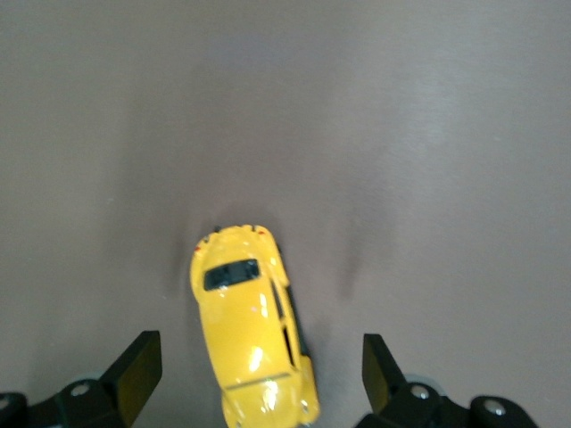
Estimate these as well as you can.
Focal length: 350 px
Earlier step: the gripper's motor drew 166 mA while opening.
Query: Measure how far point (536, 62) and the car at (245, 321) are from each other. Answer in a sentence.
Result: The distance from point (536, 62) to the car at (245, 321) is 20.6cm.
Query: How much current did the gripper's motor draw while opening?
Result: It drew 166 mA while opening.
Query: Is distance camera to point (87, 225) smaller than 9cm? Answer yes or no.
Result: No.
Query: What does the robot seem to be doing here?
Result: Reaching to pick up a toy
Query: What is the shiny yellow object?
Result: A toy car
Query: The car at (245, 321) is how far from the camera? Answer in a sentence.
Result: The car at (245, 321) has a depth from the camera of 15.7cm.
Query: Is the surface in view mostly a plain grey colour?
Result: Yes, the surface is mostly plain grey.
Query: From the camera, how far is point (536, 62)? Answer in a sentence.
Result: In camera coordinates, point (536, 62) has a depth of 18.8cm.
